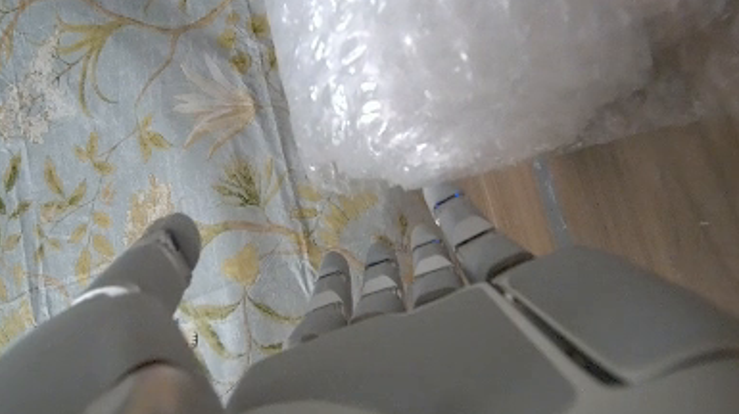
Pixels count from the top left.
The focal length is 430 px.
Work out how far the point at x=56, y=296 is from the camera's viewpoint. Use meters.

0.463 m.

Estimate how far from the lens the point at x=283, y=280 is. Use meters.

0.437 m.

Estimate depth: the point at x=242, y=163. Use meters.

0.473 m.

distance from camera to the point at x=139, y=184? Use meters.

0.475 m.

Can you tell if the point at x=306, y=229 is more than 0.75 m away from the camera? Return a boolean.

False

